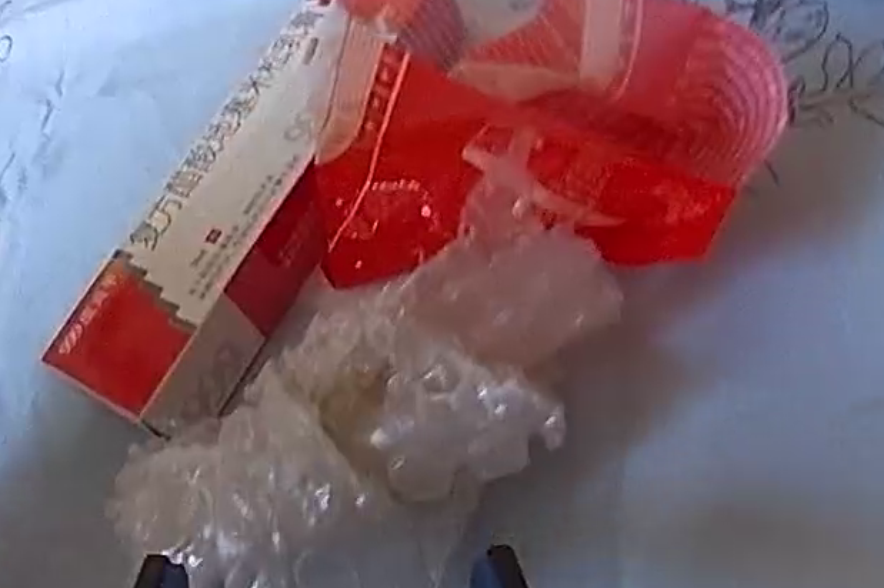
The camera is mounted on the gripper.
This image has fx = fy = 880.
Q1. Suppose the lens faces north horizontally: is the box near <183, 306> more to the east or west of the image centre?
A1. west

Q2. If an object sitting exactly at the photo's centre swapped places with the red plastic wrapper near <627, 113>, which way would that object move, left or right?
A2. right

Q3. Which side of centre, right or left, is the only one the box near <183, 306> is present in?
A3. left

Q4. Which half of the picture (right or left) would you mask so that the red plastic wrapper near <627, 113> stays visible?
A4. left

